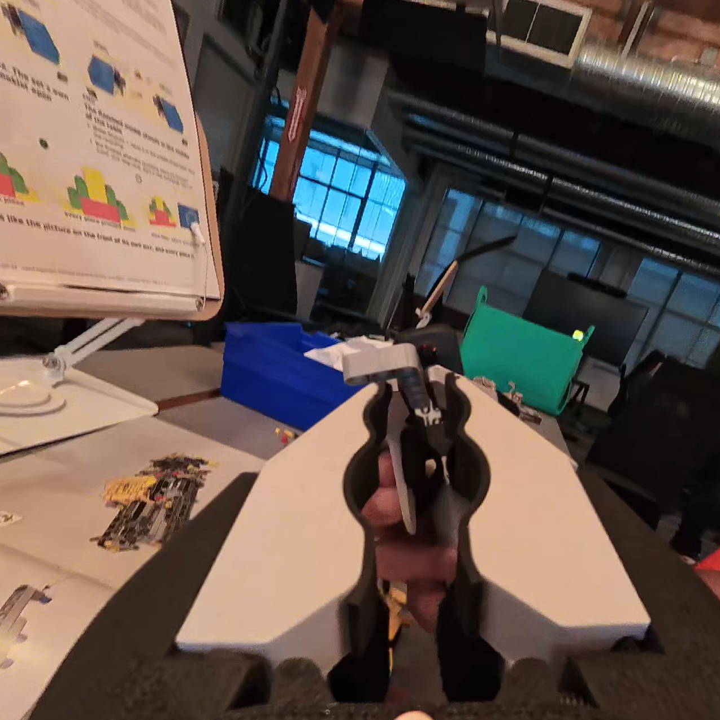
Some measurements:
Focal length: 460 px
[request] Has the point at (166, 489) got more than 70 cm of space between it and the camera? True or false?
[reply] False
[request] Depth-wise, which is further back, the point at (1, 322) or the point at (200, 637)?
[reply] The point at (1, 322)
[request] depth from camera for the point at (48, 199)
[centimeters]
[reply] 40.3 cm
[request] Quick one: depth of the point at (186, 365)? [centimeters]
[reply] 75.6 cm
